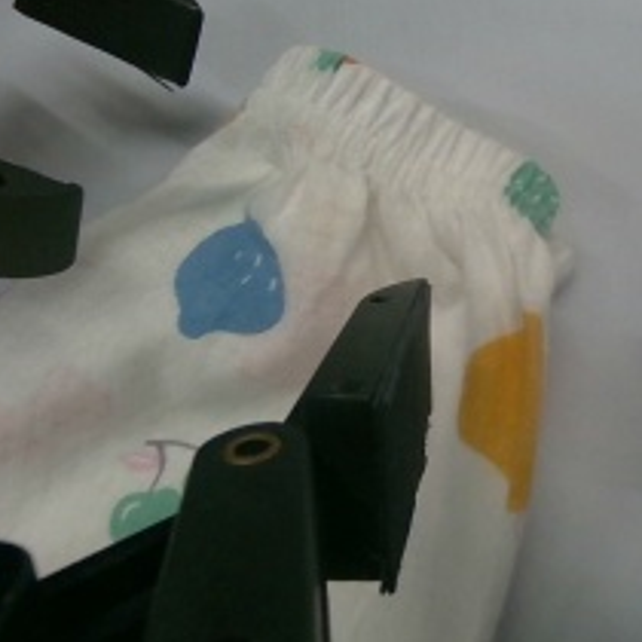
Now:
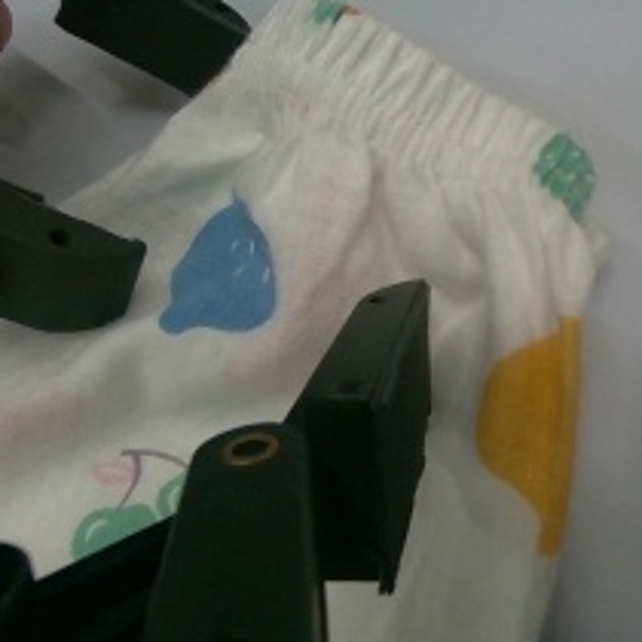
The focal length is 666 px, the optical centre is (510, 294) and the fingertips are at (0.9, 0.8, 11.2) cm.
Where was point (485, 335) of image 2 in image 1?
[463, 331]
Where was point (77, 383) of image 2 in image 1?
[106, 381]
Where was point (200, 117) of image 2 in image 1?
[218, 149]
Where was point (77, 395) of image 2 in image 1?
[106, 391]
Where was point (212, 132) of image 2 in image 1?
[228, 161]
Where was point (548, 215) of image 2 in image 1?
[516, 230]
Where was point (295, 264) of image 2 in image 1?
[302, 273]
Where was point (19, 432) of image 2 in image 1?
[57, 424]
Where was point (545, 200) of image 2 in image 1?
[514, 217]
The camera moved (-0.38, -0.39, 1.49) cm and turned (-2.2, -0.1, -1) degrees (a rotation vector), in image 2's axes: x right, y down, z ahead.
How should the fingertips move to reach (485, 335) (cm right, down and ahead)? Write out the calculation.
Same point in image 1: (463, 331)
Lens distortion: small
Without the rotation = (463, 331) rotated by (2.2, 0.1, 1) degrees = (464, 305)
Parallax in y = 305 - 335 = -30 px
Pixels from centre = 305 - 294 = 11 px
Depth = (focal length * move down - pixels from centre * move ahead) / parallax = (666 * (-0.39) - 11 * 1.49) / (-30) = (-259.74 - 16.39) / (-30) = -276.13 / (-30) = 9.2 cm
Right of the camera = (x - centre x) * depth / focal length = (485 - 510) * 9.2 / 666 = -0.3 cm
Down from the camera = (y - centre y) * depth / focal length = (335 - 294) * 9.2 / 666 = 0.6 cm
From the fingertips = (right, down, depth) - fingertips = (-0.3, 0.6, 9.2) - (0.9, 0.8, 11.2) = (-1.2, -0.2, -2.0) cm
Between the fingers? yes
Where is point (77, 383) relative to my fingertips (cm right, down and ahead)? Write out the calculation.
Same point in image 1: (106, 381)
Lens distortion: small
Without the rotation = (106, 381) rotated by (2.2, 0.1, 1) degrees = (108, 348)
Parallax in y = 348 - 383 = -35 px
Pixels from centre = 348 - 294 = 54 px
Depth = (focal length * move down - pixels from centre * move ahead) / parallax = (666 * (-0.39) - 54 * 1.49) / (-35) = (-259.74 - 80.46) / (-35) = -340.2 / (-35) = 9.7 cm
Right of the camera = (x - centre x) * depth / focal length = (77 - 510) * 9.7 / 666 = -6.3 cm
Down from the camera = (y - centre y) * depth / focal length = (383 - 294) * 9.7 / 666 = 1.3 cm
From the fingertips = (right, down, depth) - fingertips = (-6.3, 1.3, 9.7) - (0.9, 0.8, 11.2) = (-7.2, 0.5, -1.5) cm
Between the fingers? no
